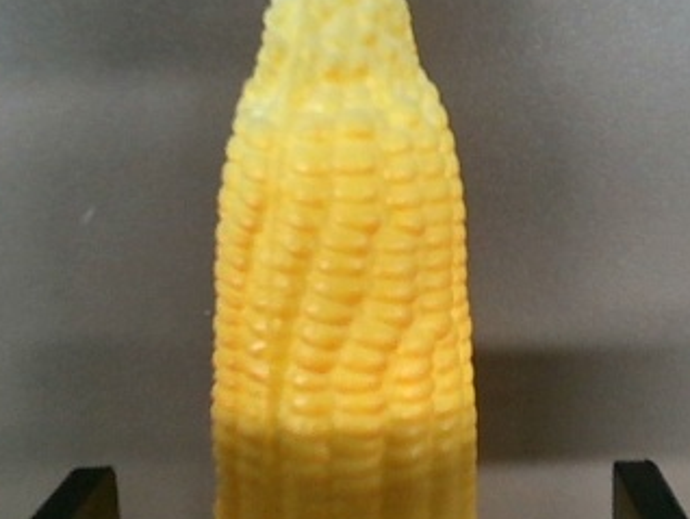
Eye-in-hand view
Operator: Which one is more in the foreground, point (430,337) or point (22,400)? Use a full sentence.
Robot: Looking at point (430,337) and point (22,400), what sits nearer the lens is point (430,337).
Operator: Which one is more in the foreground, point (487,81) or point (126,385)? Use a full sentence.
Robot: Looking at point (487,81) and point (126,385), what sits nearer the lens is point (487,81).
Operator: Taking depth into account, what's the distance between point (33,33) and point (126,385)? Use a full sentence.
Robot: The straight-line distance between point (33,33) and point (126,385) is 75 mm.
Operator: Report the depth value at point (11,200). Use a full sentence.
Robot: Point (11,200) lies at roughly 173 mm from the camera.
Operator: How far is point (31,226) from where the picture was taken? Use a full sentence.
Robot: Point (31,226) appears at a camera distance of 175 mm.
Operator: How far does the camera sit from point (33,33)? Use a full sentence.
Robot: The camera is separated from point (33,33) by 160 mm.
